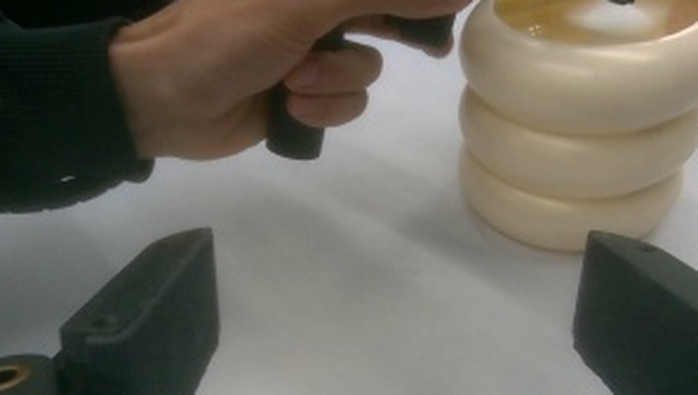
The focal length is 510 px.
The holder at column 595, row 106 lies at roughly 0.18 m from the camera.
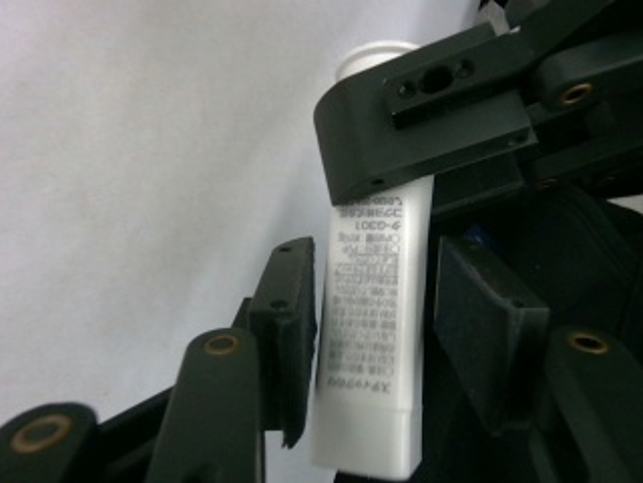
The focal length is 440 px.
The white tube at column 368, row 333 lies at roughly 0.09 m from the camera.
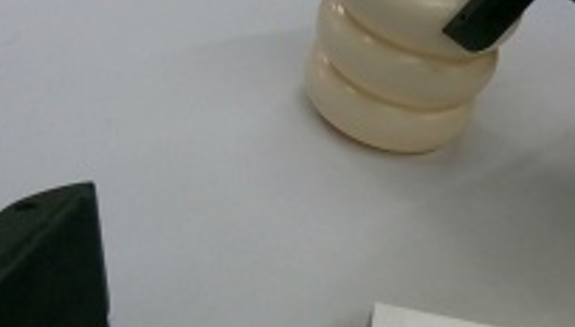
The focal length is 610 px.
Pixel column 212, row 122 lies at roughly 0.34 m from the camera.
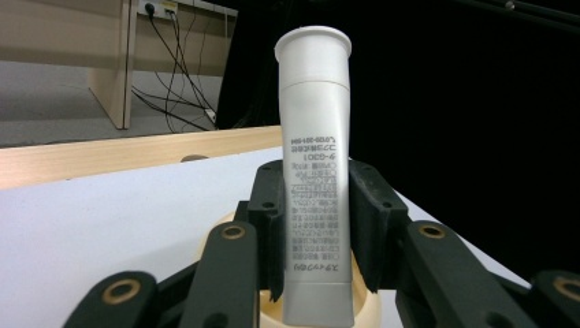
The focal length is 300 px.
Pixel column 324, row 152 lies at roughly 0.09 m from the camera.
